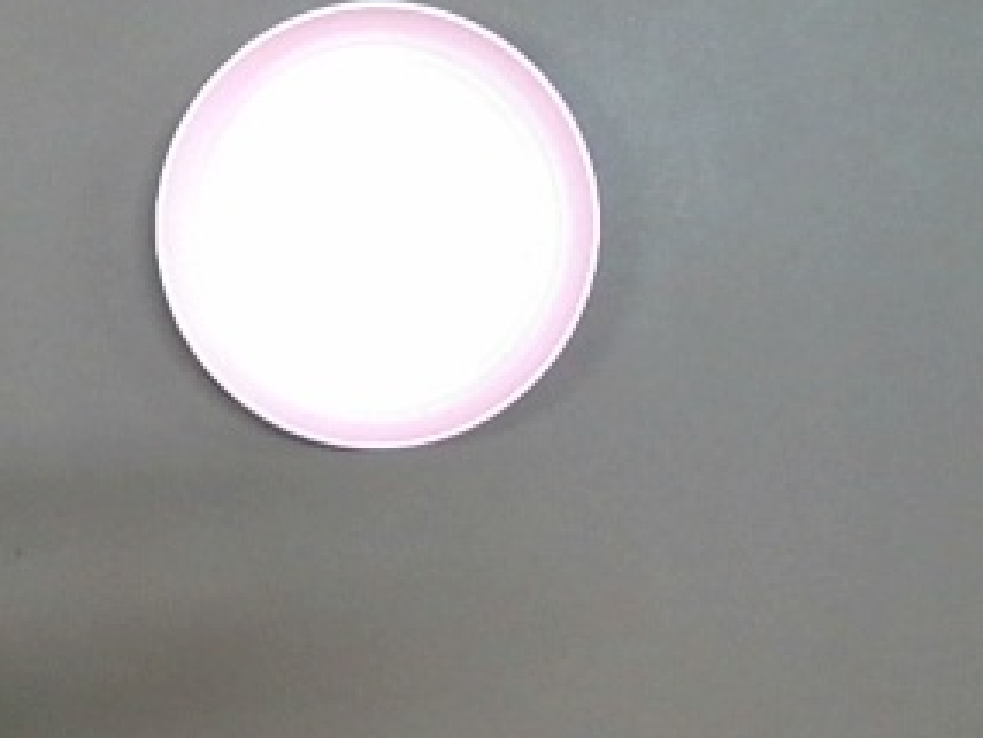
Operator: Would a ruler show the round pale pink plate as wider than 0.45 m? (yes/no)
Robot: no
